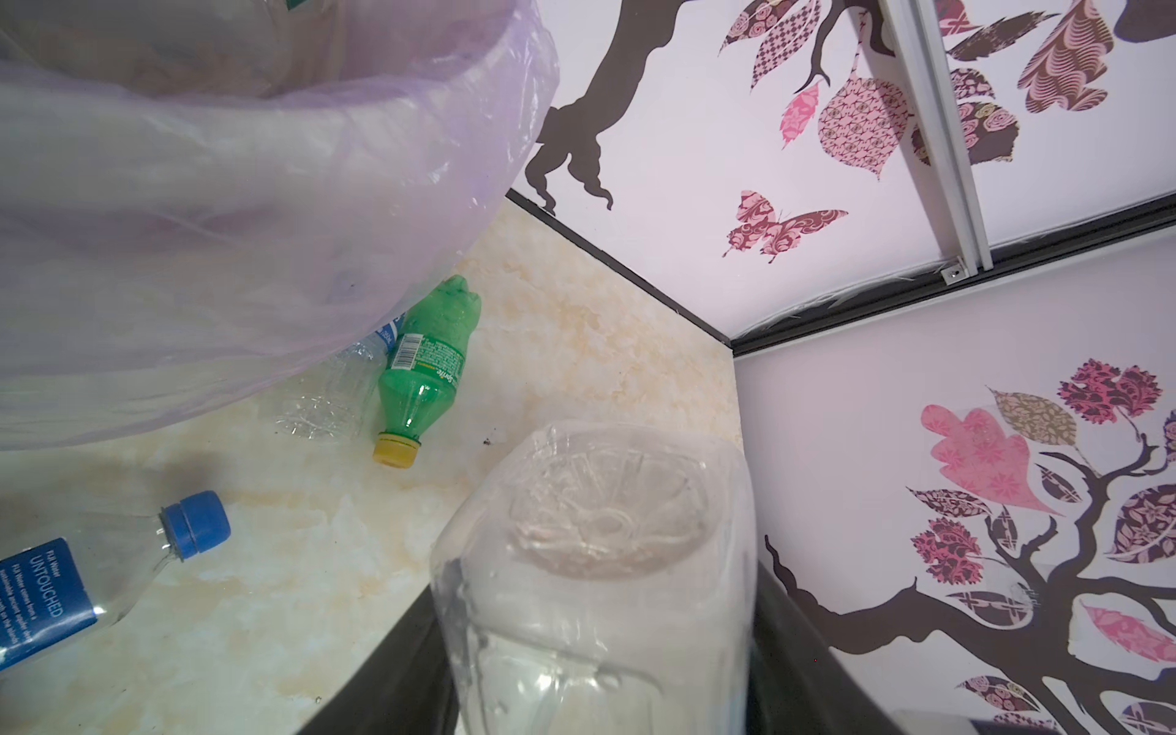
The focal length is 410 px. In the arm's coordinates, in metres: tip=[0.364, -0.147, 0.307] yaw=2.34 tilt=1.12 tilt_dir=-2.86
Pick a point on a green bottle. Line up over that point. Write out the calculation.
Green bottle: pixel (426, 363)
Where the gripper would land: (293, 572)
Offset right in the image ≈ 0.040 m
Offset up in the image ≈ 0.141 m
Image right, in the arm's axes = (cos(yaw), sin(yaw)) = (cos(2.34), sin(2.34)) = (-0.696, 0.718)
Image up, in the arm's axes = (-sin(yaw), cos(yaw)) = (-0.718, -0.696)
Move = offset right * image right + offset up * image up = 0.040 * (-0.696, 0.718) + 0.141 * (-0.718, -0.696) = (-0.129, -0.069) m
Target = tip + move = (0.364, -0.147) + (-0.129, -0.069) = (0.235, -0.216) m
Distance to move = sqrt((-0.129)^2 + (-0.069)^2) = 0.146 m
Lined up before moving (within 0.02 m)? 0.146 >= 0.02, so no
